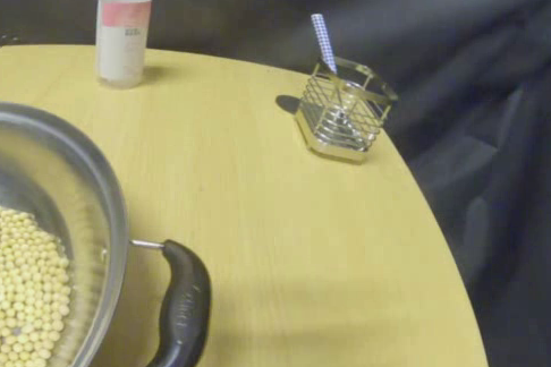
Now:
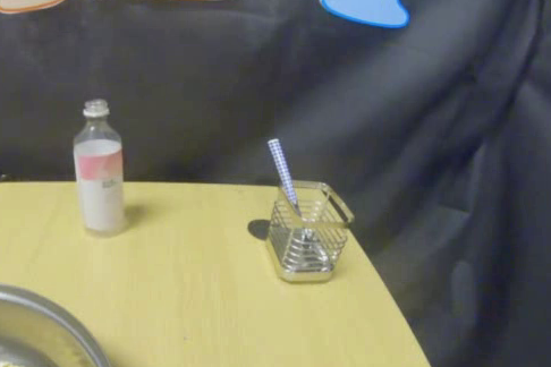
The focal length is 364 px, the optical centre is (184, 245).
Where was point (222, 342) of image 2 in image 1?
[240, 201]
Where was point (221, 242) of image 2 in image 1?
[247, 109]
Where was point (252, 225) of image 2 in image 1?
[280, 99]
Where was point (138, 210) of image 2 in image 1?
[158, 70]
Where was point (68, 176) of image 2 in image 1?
[88, 35]
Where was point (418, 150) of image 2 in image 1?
[458, 72]
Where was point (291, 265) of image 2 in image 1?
[323, 139]
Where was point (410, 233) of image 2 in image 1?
[436, 155]
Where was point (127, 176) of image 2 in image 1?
[152, 38]
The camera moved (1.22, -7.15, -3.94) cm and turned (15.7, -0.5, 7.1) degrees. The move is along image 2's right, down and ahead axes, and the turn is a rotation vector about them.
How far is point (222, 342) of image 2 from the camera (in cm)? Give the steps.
Same point in image 1: (240, 201)
Lens distortion: too large to triangulate
Estimated depth ≈ 34.2 cm
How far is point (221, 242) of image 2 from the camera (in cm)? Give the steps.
Same point in image 1: (247, 109)
Lens distortion: too large to triangulate
Estimated depth ≈ 48.5 cm
